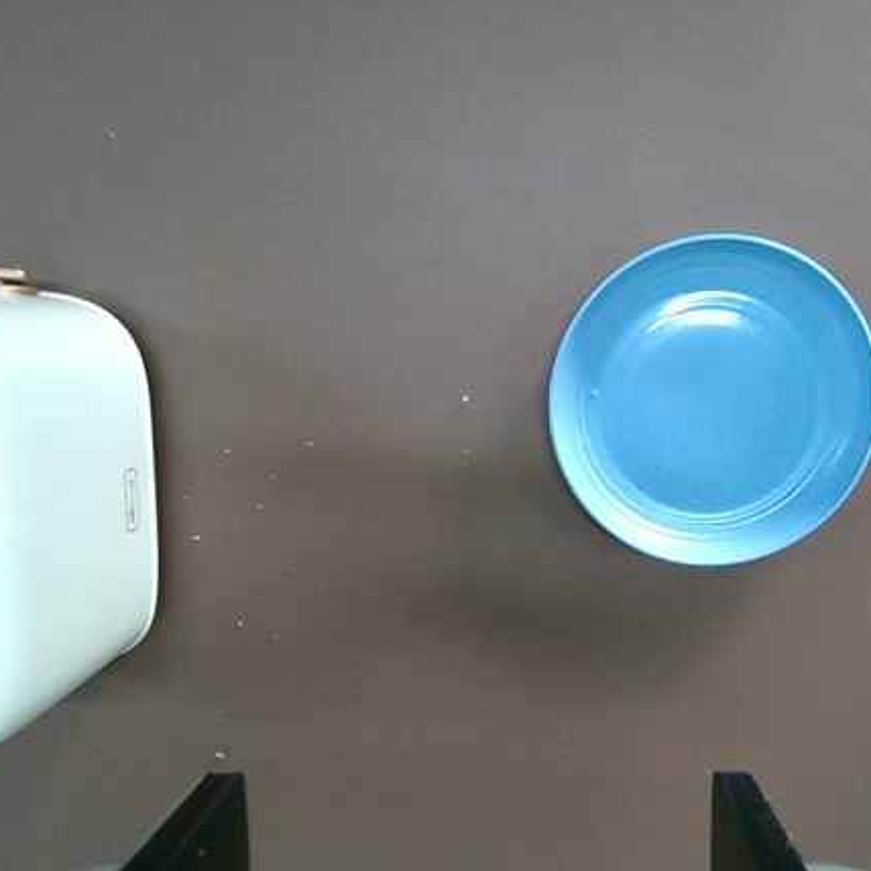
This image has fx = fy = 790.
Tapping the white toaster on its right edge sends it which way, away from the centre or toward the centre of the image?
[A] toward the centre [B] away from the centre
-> B
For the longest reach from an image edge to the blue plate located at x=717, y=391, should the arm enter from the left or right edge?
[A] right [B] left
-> B
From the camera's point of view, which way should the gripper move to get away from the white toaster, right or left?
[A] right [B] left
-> A
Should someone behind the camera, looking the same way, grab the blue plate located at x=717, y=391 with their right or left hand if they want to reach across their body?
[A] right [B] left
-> B
